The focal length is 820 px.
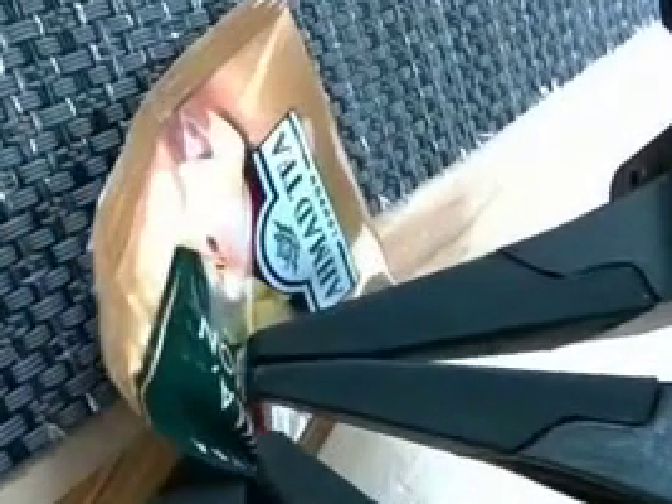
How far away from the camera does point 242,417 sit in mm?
99

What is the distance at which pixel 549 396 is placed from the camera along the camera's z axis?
0.354 feet

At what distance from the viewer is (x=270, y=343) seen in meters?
0.117

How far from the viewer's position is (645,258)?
11.7 centimetres

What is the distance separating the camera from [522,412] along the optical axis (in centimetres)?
10.8
